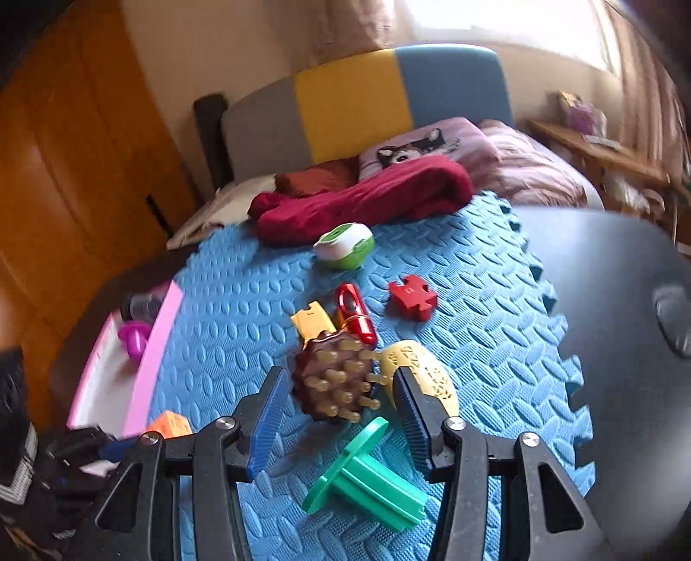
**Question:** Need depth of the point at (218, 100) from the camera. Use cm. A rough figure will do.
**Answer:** Approximately 89 centimetres.

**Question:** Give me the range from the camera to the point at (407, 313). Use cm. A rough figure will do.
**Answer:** 23 centimetres from the camera.

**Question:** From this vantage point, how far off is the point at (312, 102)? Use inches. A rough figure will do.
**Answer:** About 30 inches from the camera.

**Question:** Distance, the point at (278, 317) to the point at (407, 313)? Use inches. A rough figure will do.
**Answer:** The distance is about 5 inches.

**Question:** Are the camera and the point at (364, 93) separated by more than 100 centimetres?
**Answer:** no

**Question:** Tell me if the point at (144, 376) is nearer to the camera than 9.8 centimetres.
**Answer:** no

